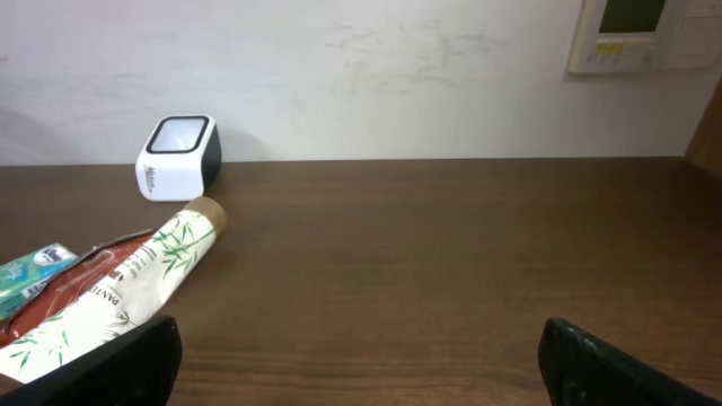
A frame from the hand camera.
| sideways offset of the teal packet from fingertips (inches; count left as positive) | +12.2 |
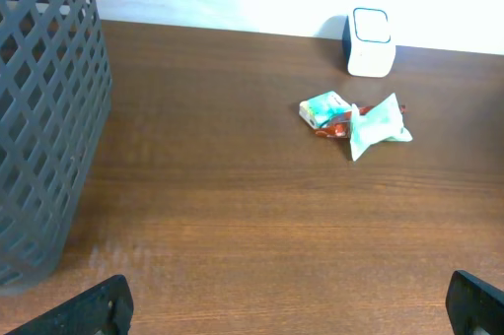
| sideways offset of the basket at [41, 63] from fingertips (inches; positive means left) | +8.6 |
